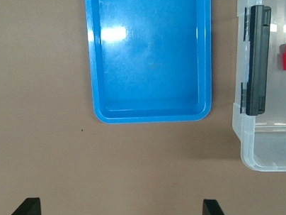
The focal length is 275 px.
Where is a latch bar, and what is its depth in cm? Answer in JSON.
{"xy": [256, 59], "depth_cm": 44.6}
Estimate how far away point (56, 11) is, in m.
0.61
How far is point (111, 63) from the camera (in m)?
0.63
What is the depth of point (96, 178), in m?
0.69
